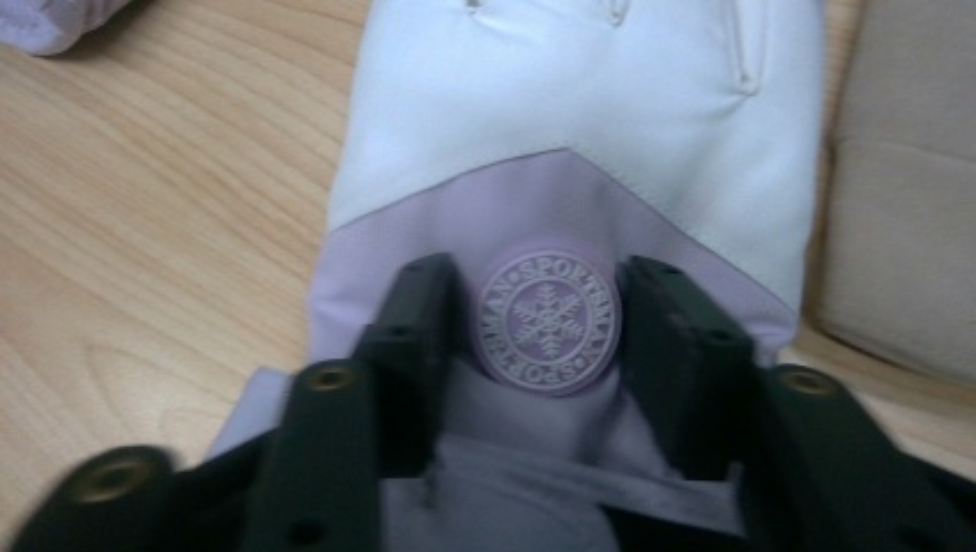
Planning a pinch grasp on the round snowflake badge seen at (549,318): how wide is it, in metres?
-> 0.025 metres
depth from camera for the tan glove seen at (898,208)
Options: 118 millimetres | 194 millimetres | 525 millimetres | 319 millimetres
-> 118 millimetres
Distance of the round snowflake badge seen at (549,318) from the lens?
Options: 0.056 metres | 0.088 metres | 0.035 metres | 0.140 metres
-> 0.088 metres
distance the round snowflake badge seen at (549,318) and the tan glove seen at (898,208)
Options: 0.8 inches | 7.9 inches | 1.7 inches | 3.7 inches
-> 3.7 inches
